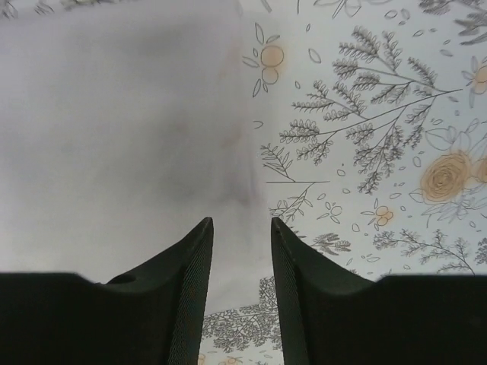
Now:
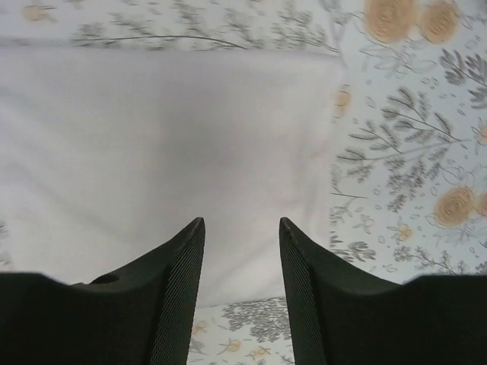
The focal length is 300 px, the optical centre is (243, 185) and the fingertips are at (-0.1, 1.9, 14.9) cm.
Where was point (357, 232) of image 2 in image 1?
[323, 223]
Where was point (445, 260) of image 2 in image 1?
[439, 240]
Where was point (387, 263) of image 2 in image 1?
[367, 253]
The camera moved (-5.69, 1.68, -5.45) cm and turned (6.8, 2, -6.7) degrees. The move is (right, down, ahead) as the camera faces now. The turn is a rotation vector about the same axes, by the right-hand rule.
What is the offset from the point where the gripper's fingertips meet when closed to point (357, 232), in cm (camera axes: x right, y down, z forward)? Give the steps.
Same point in image 1: (323, 223)
Lens distortion: small
Without the rotation = (323, 223) rotated by (-6.8, -2, 6.7) degrees = (307, 268)
Shift in x = 307 − 357 = -50 px
Pixels from centre = 307 − 243 = 64 px
Depth = (focal length × move right − pixels from centre × move ahead) / shift = (300 × (-5.69) − 64 × (-5.45)) / (-50) = (-1707 − (-348.8)) / (-50) = -1358.2 / (-50) = 27.2 cm
Right of the camera = (x − centre x) × depth / focal length = (357 − 243) × 27.2 / 300 = 10.3 cm
Down from the camera = (y − centre y) × depth / focal length = (232 − 185) × 27.2 / 300 = 4.3 cm
From the fingertips = (right, down, depth) − fingertips = (10.3, 4.3, 27.2) − (-0.1, 1.9, 14.9) = (10.4, 2.4, 12.3) cm
If I closed now, would that point be between the fingertips? no
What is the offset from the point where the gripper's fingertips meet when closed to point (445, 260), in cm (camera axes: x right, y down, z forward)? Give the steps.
Same point in image 1: (439, 240)
Lens distortion: small
Without the rotation = (439, 240) rotated by (-6.8, -2, 6.7) degrees = (421, 299)
Shift in y = 299 − 260 = 39 px
Pixels from centre = 299 − 185 = 114 px
Depth = (focal length × move down − pixels from centre × move ahead) / shift = (300 × 1.68 − 114 × (-5.45)) / 39 = (504 − (-621.3)) / 39 = 1125.3 / 39 = 28.9 cm
Right of the camera ≈ 19.7 cm
Down from the camera ≈ 7.3 cm
From the fingertips = (right, down, depth) − fingertips = (19.7, 7.3, 28.9) − (-0.1, 1.9, 14.9) = (19.8, 5.4, 14.0) cm
If I closed now, would that point be between the fingertips? no
